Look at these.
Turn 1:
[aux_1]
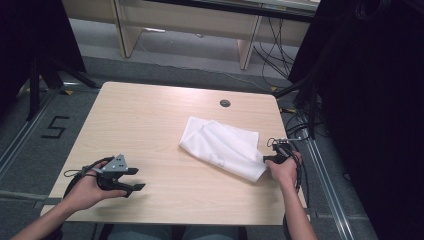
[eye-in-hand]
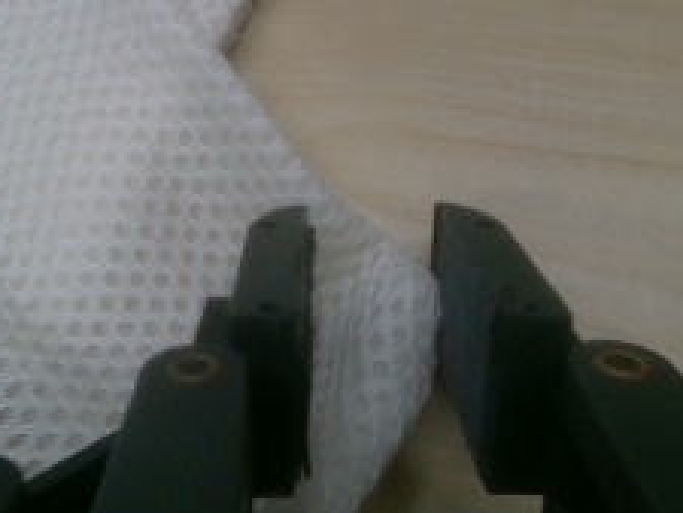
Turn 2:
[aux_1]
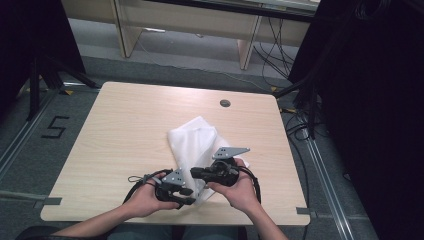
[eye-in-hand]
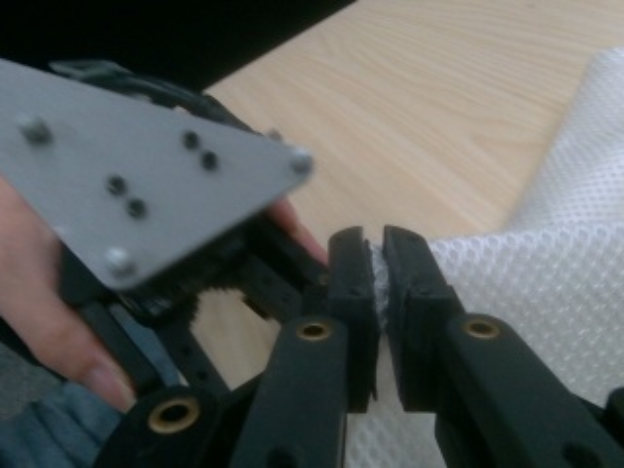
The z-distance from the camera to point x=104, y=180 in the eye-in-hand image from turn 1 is 11.7 centimeters.
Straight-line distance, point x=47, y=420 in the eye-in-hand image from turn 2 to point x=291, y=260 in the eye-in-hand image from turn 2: 20.7 centimeters.
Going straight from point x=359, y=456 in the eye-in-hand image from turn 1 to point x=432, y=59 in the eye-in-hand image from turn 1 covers 8.4 centimeters.
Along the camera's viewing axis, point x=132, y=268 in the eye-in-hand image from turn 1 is 11.0 centimeters out.
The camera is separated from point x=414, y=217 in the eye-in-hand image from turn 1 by 11.9 centimeters.
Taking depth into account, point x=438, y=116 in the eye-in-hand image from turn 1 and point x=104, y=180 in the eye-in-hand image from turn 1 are 6.7 centimeters apart.
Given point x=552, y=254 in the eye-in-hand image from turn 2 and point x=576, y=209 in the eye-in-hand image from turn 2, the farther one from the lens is point x=576, y=209 in the eye-in-hand image from turn 2.
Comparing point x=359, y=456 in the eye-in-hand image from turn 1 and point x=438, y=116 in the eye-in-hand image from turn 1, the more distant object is point x=438, y=116 in the eye-in-hand image from turn 1.
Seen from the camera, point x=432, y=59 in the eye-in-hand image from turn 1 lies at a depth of 13.7 centimeters.
